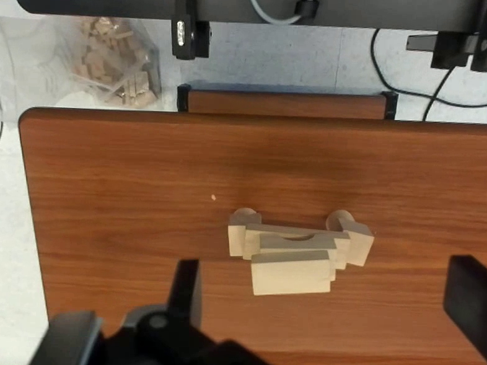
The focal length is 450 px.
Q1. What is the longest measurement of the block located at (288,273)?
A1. About 6.1 centimetres, I think.

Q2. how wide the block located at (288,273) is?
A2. Something like 3.3 centimetres.

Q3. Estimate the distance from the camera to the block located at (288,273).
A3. I'd estimate 35.5 centimetres.

